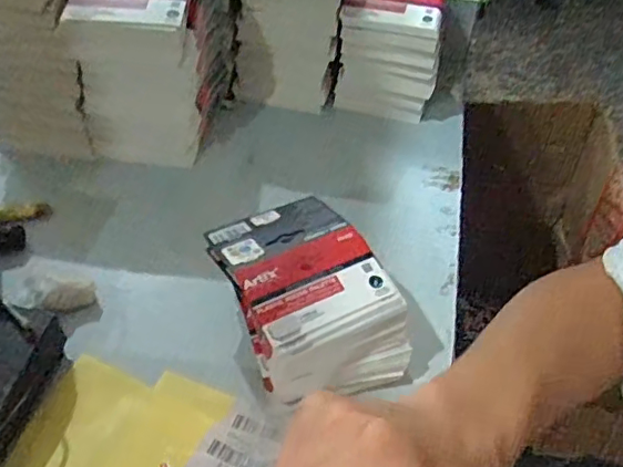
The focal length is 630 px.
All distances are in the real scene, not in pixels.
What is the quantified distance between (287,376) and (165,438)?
0.103 m

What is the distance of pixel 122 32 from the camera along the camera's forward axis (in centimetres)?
54.6

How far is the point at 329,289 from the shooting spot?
1.458 ft

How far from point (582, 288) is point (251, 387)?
0.252 metres

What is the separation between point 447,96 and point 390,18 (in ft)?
0.438

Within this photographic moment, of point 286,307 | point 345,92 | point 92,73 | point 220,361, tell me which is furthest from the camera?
point 345,92

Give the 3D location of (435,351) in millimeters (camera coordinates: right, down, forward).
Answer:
(101, 96, 504)

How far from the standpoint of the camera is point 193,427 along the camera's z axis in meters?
0.460

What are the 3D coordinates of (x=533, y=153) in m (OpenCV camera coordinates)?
(0.366, -0.132, 1.024)

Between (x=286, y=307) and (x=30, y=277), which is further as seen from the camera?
(x=30, y=277)

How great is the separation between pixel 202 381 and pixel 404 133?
365mm

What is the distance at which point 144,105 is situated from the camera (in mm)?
606

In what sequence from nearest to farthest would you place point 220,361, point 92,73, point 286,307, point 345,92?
point 286,307 → point 220,361 → point 92,73 → point 345,92

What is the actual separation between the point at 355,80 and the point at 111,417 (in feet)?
1.410

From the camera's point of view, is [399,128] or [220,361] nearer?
[220,361]

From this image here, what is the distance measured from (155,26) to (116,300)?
0.769 feet

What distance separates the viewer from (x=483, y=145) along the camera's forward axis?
39.08 inches

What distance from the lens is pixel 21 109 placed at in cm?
60.6

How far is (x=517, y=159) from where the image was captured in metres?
1.033

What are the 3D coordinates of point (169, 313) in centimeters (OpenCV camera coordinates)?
(-11.9, 6.8, 52.6)

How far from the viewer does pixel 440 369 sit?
49.7cm

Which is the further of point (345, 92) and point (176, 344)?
point (345, 92)

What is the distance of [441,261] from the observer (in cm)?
57.3
